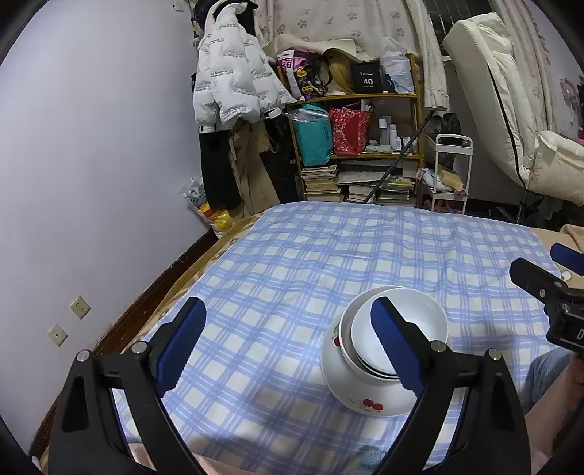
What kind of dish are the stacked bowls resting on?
Plate
Please identify which of the spot at (292, 186) and the spot at (141, 180) is nearest the camera.
spot at (141, 180)
Compare the depth of the spot at (453, 220) and the white puffer jacket @ (234, 84); which is closer to the camera?
spot at (453, 220)
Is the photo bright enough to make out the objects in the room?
Yes, the room is lit well enough to see the objects clearly.
For this image, determine the depth of the white bowl @ (347, 351). Measure in centimeters.
21.7
At what distance from the camera does the blue-and-white checked sheet @ (292, 263) appear? Measure in centimeters.
46.1
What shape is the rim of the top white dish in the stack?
Its rim is round.
